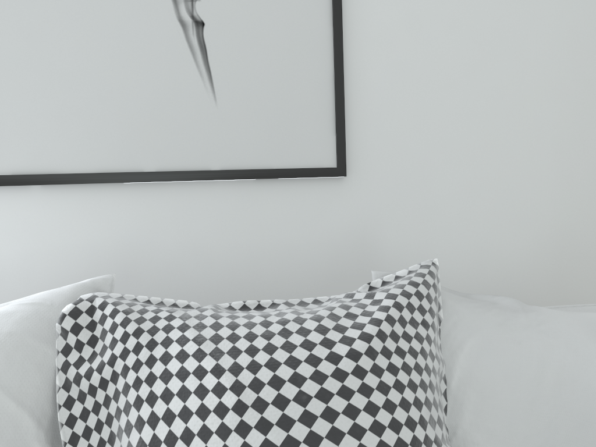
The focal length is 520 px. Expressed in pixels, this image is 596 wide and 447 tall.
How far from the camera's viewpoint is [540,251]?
4.08 ft

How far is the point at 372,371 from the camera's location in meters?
0.61

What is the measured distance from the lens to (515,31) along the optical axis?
1191 mm

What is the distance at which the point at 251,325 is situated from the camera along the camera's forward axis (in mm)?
649

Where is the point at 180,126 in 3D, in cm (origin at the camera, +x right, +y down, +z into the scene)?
(-23, -19, 101)

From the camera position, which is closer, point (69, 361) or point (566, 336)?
point (69, 361)

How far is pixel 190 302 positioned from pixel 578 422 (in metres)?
0.54

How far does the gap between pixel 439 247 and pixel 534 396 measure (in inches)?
20.6

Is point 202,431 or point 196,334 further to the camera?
point 196,334

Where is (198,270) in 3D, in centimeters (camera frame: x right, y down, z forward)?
(-20, 10, 104)

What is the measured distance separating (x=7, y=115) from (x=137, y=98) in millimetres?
228

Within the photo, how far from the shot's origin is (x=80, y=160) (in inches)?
37.9

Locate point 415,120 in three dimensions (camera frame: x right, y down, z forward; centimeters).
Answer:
(26, -23, 114)

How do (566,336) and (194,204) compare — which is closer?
(566,336)

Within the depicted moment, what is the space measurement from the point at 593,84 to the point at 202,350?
3.80 feet

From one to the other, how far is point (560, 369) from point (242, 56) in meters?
0.78

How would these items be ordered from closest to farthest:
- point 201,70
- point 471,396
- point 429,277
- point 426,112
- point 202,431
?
1. point 202,431
2. point 471,396
3. point 429,277
4. point 201,70
5. point 426,112

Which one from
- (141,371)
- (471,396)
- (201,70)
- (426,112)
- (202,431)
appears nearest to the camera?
(202,431)

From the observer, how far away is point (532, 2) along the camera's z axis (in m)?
1.20

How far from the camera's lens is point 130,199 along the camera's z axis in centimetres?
100

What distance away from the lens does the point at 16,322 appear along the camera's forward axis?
0.63 m

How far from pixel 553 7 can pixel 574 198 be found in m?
0.45

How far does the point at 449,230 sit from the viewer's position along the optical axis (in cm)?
118
